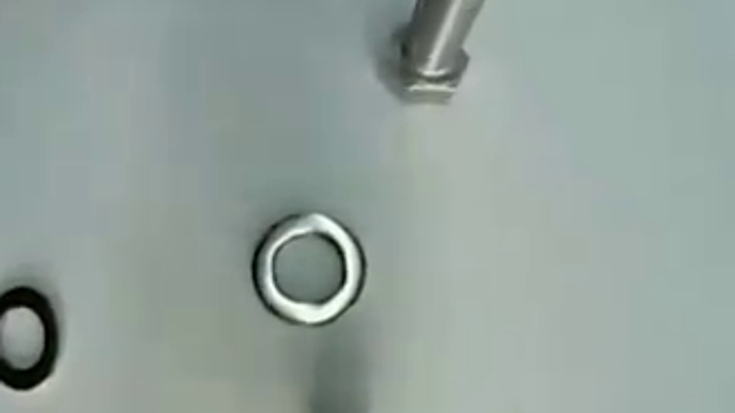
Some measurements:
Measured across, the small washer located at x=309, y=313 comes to 33 millimeters.
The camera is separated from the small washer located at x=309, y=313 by 143 millimeters.
